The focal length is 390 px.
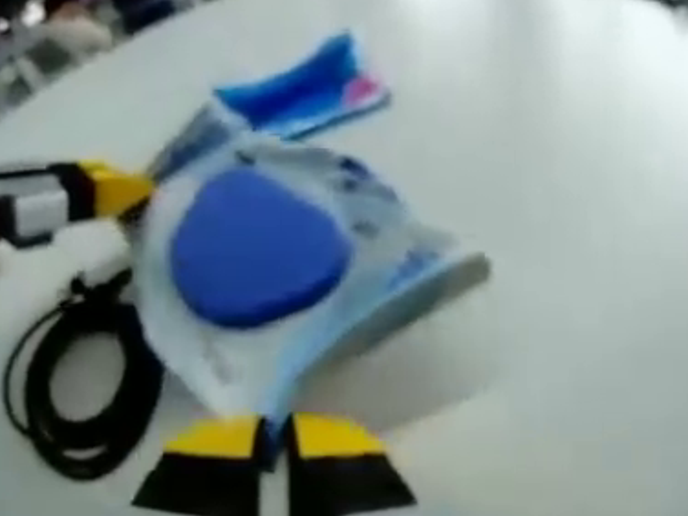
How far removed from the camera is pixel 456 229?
0.204 metres

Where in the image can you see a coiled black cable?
(77, 383)

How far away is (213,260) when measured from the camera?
0.171 meters

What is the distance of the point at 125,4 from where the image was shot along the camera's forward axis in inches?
72.01

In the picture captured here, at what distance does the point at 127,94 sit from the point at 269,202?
1.448 ft

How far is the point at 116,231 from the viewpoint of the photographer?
25.9 cm

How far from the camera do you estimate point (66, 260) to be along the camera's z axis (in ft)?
0.825

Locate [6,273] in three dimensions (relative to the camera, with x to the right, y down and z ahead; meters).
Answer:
(-0.309, 0.018, 0.261)

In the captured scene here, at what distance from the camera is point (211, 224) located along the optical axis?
0.614 ft

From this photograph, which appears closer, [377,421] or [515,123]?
[377,421]

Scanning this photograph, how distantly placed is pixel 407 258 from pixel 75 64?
2509mm

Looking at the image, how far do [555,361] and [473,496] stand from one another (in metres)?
0.067

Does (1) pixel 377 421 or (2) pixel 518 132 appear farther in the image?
(2) pixel 518 132

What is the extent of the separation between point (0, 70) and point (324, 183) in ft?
11.438

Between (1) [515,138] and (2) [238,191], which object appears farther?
(1) [515,138]

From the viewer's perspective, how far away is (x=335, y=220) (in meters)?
0.166

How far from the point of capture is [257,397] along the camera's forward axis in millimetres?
122

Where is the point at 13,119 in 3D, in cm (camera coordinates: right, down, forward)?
(-79.2, -34.4, 65.2)
